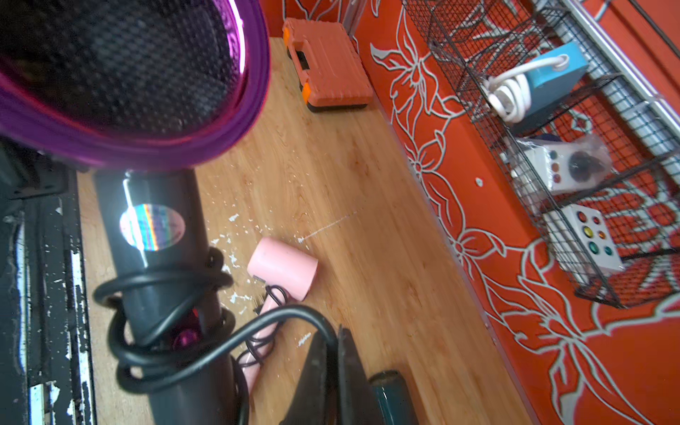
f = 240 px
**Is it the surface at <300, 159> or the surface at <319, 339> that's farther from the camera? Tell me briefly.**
The surface at <300, 159>, by depth.

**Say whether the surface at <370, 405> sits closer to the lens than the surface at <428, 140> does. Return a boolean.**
True

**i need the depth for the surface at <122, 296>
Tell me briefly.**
Somewhere near 9.9 cm.

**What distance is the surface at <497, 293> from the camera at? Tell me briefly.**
Looks like 56.3 cm.

